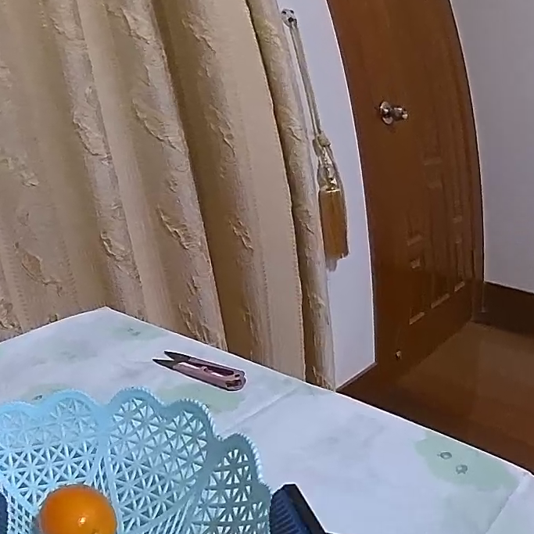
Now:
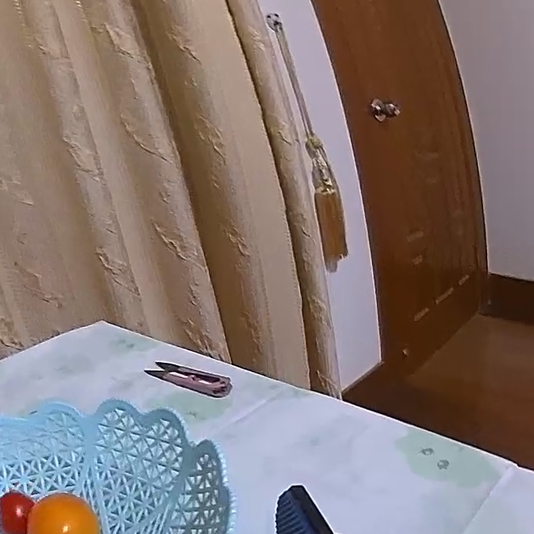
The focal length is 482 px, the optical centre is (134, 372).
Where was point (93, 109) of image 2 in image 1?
[104, 93]
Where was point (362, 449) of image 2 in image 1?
[380, 450]
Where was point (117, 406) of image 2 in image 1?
[135, 396]
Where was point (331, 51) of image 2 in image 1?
[343, 50]
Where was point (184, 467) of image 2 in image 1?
[209, 462]
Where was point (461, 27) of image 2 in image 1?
[473, 36]
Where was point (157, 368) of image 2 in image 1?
[166, 358]
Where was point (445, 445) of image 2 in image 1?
[462, 449]
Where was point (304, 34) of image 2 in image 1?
[318, 33]
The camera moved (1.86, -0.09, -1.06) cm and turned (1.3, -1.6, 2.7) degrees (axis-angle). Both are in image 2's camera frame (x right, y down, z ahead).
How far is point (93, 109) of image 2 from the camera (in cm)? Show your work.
Match in image 1: (104, 93)
Lens distortion: too large to triangulate
Estimated depth ≈ 71.4 cm
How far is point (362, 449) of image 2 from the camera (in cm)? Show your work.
Match in image 1: (380, 450)
Lens distortion: too large to triangulate
Estimated depth ≈ 25.1 cm
